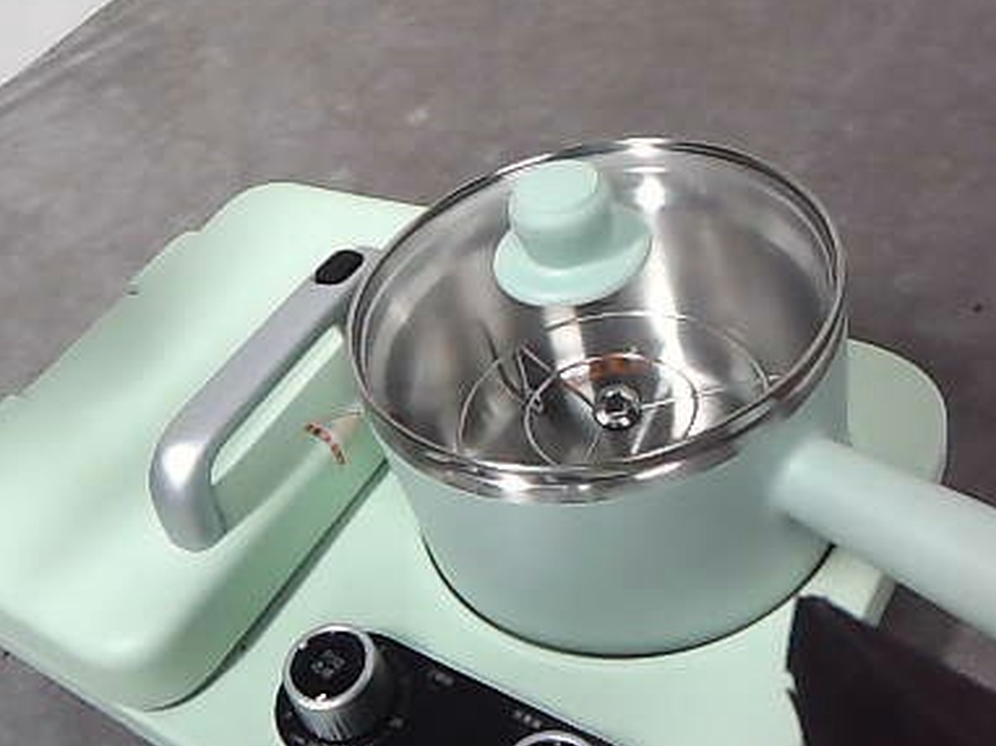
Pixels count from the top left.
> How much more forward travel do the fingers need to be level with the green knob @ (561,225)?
238 millimetres
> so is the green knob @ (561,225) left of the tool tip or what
no
